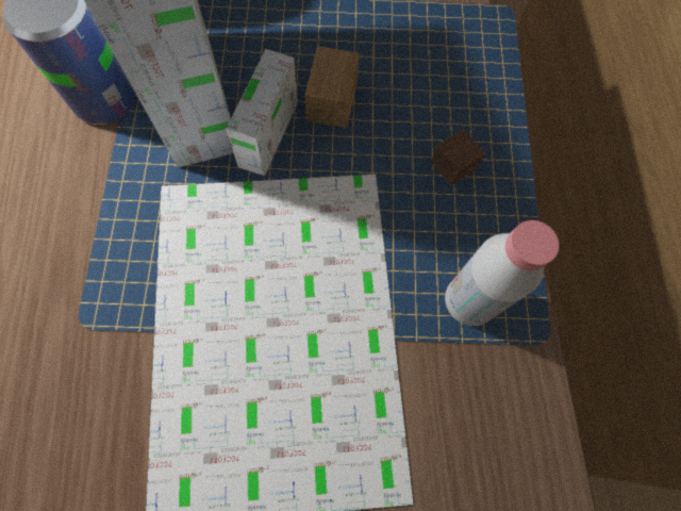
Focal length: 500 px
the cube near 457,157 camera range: 0.47 metres.
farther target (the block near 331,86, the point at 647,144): The point at 647,144.
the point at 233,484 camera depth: 0.40 metres.
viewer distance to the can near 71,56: 0.42 metres.
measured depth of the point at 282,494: 0.39 metres.
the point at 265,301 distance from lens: 0.45 metres.
